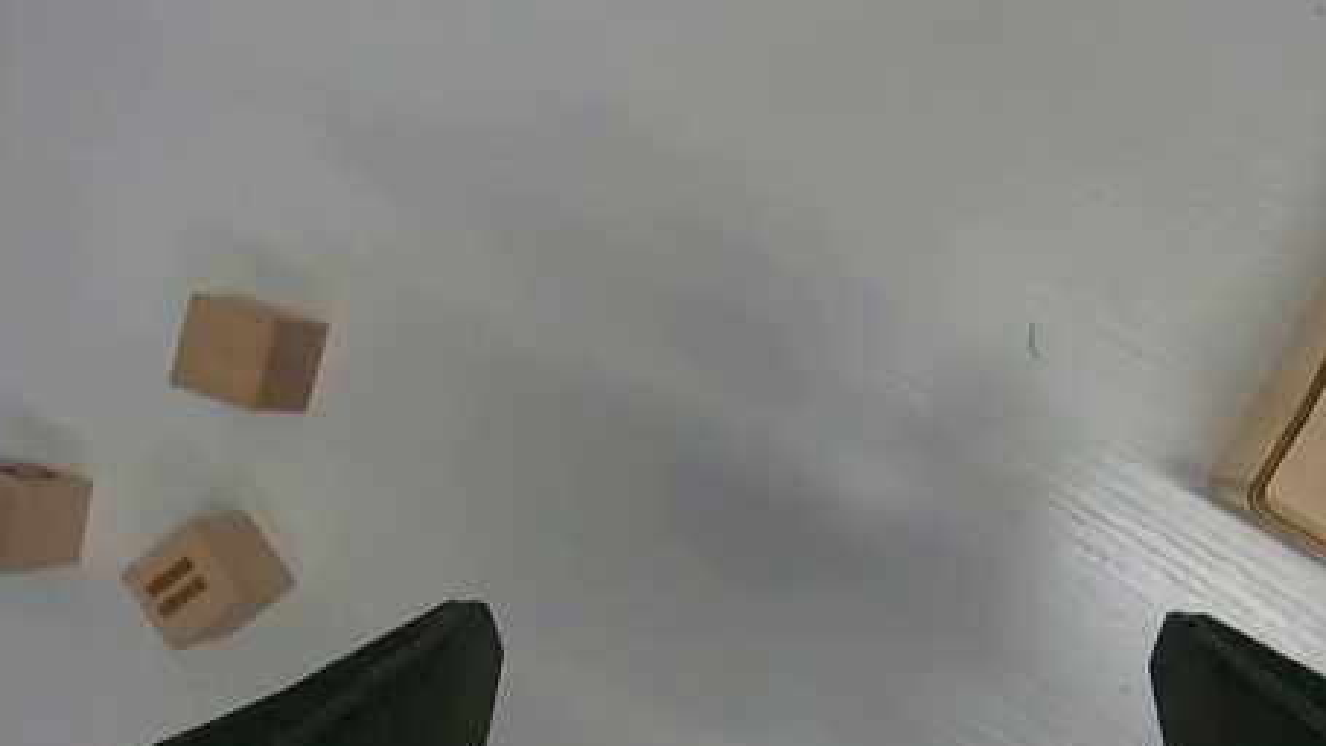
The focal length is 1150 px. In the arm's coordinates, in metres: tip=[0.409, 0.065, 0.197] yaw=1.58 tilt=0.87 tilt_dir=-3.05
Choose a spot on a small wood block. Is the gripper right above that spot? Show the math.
Small wood block: at (249, 354)
Spot straight below the gripper: (888, 552)
Gap right in the picture ≈ -0.191 m
Gap up in the picture ≈ 0.062 m
Picture right, in the arm's axes = (cos(yaw), sin(yaw)) = (cos(1.58), sin(1.58)) = (-0.009, 1.000)
Picture up, in the arm's axes = (-sin(yaw), cos(yaw)) = (-1.000, -0.009)
Move = gap right * picture right + gap up * picture up = -0.191 * (-0.009, 1.000) + 0.062 * (-1.000, -0.009) = (-0.060, -0.192) m
Target = tip + move = (0.409, 0.065) + (-0.060, -0.192) = (0.349, -0.127) m
Length of the move = sqrt((-0.060)^2 + (-0.192)^2) = 0.201 m
Lined up (within 0.02 m)? 0.201 >= 0.02, so no
